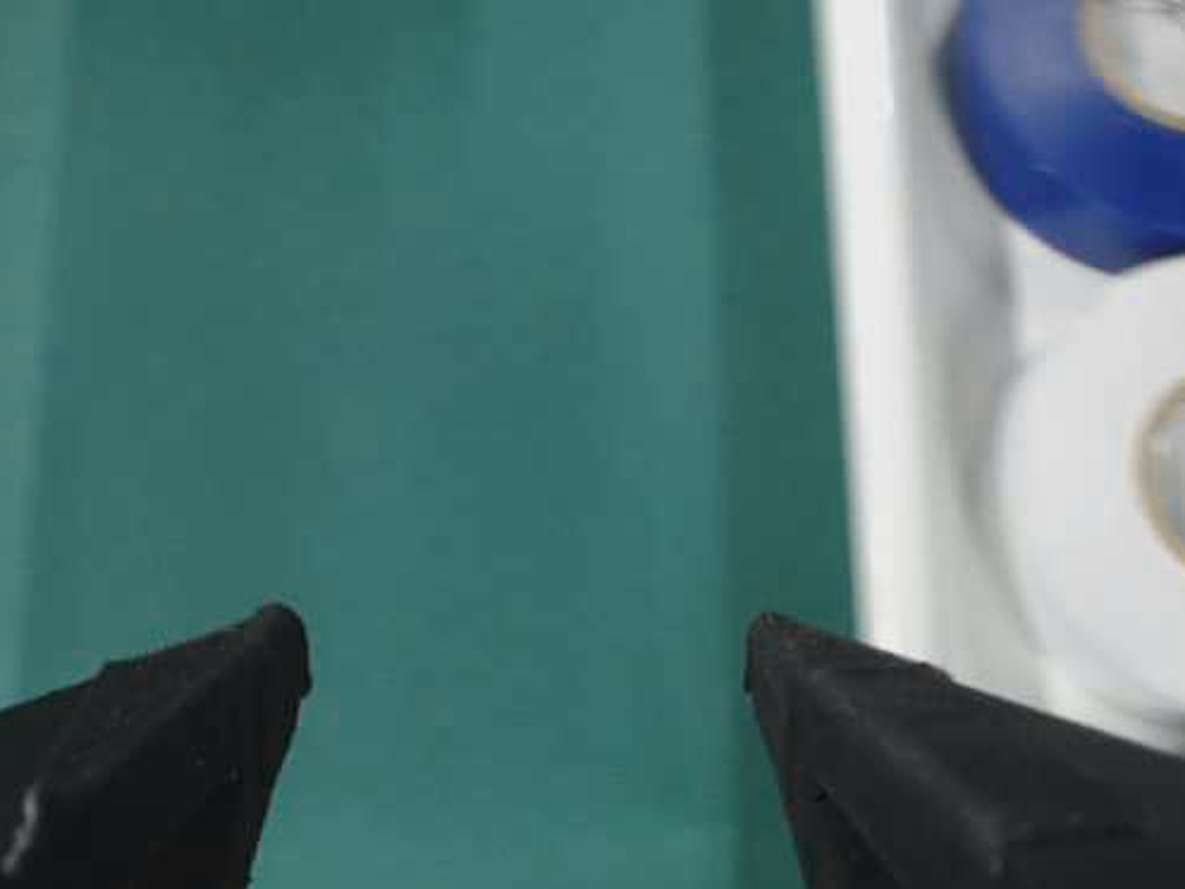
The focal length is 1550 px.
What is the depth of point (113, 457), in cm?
25.7
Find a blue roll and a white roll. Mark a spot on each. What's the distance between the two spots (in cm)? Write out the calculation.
Blue roll: at (1145, 130), depth ~ 25.9 cm
White roll: at (1167, 440), depth ~ 25.6 cm
Difference across the image ~ 5.2 cm
Depth difference = 25.9 - 25.6 = 0.3 cm
Straight-line distance = sqrt(difference across the image**2 + depth difference**2) = sqrt(5.2**2 + 0.3**2) = 5.2 cm
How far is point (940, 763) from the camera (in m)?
0.104
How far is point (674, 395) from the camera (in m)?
0.265
